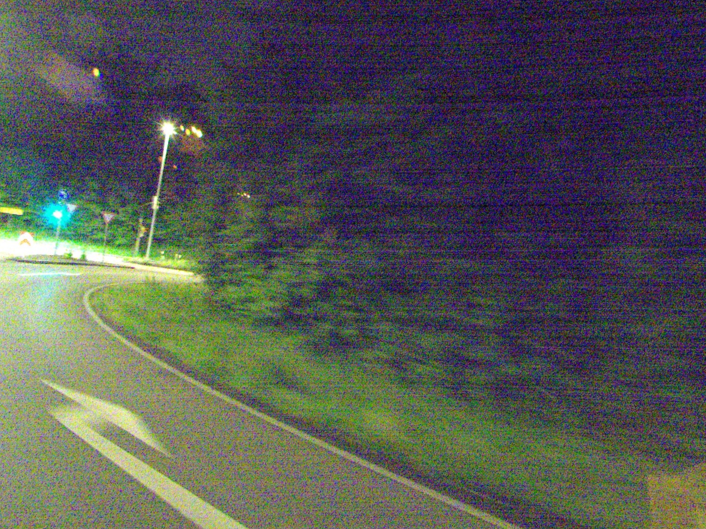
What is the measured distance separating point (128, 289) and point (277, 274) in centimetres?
907

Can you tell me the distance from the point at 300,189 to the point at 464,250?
3.91 meters

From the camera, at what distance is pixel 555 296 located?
720 cm

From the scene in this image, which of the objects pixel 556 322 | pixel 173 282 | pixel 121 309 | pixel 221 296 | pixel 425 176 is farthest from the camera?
pixel 173 282

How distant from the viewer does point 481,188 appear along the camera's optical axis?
9.08m

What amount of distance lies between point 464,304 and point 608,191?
3.08m

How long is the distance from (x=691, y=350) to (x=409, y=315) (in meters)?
4.01

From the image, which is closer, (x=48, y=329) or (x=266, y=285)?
(x=48, y=329)

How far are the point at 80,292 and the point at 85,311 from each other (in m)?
4.50

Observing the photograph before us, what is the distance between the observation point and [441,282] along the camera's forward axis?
27.8 ft

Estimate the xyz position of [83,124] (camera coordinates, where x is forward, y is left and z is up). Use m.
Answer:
(55.42, 29.95, 14.95)

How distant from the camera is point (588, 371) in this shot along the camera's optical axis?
23.1 feet

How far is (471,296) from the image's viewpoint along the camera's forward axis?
8.32 m

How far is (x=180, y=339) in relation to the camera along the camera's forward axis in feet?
27.3

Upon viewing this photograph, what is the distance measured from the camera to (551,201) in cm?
915

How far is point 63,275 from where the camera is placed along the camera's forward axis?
20563 millimetres

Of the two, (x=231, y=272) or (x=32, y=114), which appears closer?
(x=231, y=272)

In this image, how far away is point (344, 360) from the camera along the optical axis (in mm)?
9301

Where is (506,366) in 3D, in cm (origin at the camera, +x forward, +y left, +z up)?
(725, -235, -151)

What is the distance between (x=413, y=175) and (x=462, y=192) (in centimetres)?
154

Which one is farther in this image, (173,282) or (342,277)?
(173,282)

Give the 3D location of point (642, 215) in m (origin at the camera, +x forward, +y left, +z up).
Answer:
(6.88, -4.20, 0.69)

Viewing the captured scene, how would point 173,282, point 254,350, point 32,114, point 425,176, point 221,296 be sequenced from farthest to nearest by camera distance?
point 32,114 → point 173,282 → point 221,296 → point 425,176 → point 254,350
